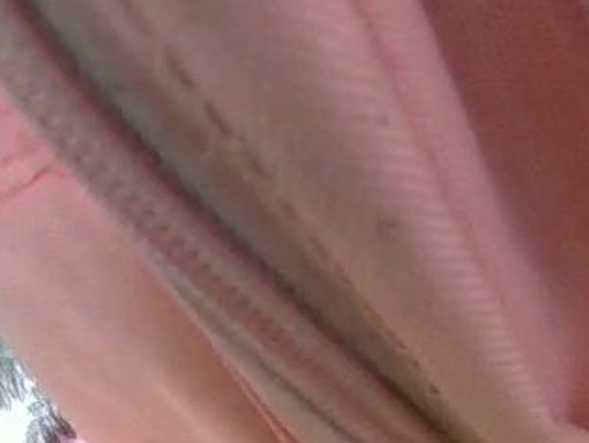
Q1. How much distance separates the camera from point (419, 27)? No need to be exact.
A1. 77 millimetres

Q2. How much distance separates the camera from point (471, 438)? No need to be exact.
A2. 77 millimetres

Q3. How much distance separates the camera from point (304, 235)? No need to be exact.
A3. 71 millimetres

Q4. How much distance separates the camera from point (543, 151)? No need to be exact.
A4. 84 millimetres

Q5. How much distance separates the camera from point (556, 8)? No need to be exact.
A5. 79 millimetres

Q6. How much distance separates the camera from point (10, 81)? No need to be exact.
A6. 72 millimetres

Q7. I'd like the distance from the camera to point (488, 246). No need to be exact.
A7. 80 millimetres

